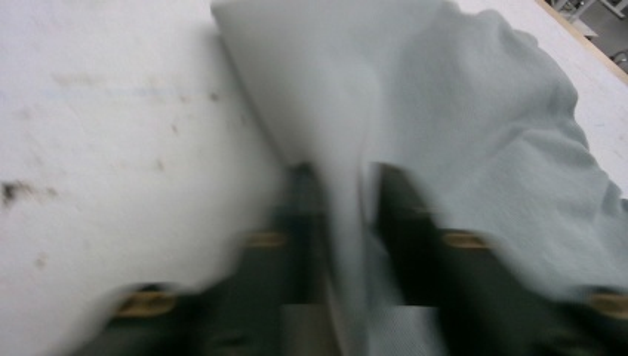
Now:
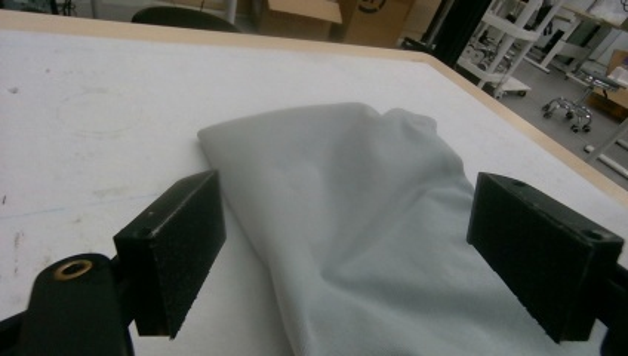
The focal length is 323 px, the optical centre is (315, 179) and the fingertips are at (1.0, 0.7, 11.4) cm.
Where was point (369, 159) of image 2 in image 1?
[452, 73]
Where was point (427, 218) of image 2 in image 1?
[522, 169]
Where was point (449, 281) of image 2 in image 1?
[552, 263]
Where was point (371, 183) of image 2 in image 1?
[451, 108]
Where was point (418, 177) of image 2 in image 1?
[518, 108]
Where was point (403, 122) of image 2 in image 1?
[502, 29]
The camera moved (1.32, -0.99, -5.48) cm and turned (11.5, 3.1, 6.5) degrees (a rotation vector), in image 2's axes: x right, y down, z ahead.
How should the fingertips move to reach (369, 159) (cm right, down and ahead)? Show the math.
In image 1: (452, 73)
Lens distortion: small
With the camera's turn undone = (452, 73) rotated by (-11.5, -3.1, -6.5) degrees = (418, 130)
Parallax in x = 418 - 369 = 49 px
Pixels from centre = 418 - 315 = 103 px
Depth = (focal length · move right - pixels from centre · move ahead) / parallax = (323 · 1.32 - 103 · (-5.48)) / 49 = (426.36 - (-564.44)) / 49 = 990.8 / 49 = 20.2 cm
Right of the camera = (x - centre x) · depth / focal length = (369 - 315) · 20.2 / 323 = 3.4 cm
Down from the camera = (y - centre y) · depth / focal length = (159 - 179) · 20.2 / 323 = -1.3 cm
Offset = (right, down, depth) - fingertips = (3.4, -1.3, 20.2) - (1.0, 0.7, 11.4) = (2.4, -2.0, 8.8) cm
Would closing now pinch that exact spot? no
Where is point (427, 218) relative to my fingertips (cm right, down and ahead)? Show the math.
In image 1: (522, 169)
Lens distortion: small
With the camera's turn undone = (522, 169) rotated by (-11.5, -3.1, -6.5) degrees = (501, 211)
Parallax in x = 501 - 427 = 74 px
Pixels from centre = 501 - 315 = 186 px
Depth = (focal length · move right - pixels from centre · move ahead) / parallax = (323 · 1.32 - 186 · (-5.48)) / 74 = (426.36 - (-1019.28)) / 74 = 1445.64 / 74 = 19.5 cm
Right of the camera = (x - centre x) · depth / focal length = (427 - 315) · 19.5 / 323 = 6.8 cm
Down from the camera = (y - centre y) · depth / focal length = (218 - 179) · 19.5 / 323 = 2.4 cm
Offset = (right, down, depth) - fingertips = (6.8, 2.4, 19.5) - (1.0, 0.7, 11.4) = (5.8, 1.7, 8.1) cm
Would closing now pinch that exact spot? no
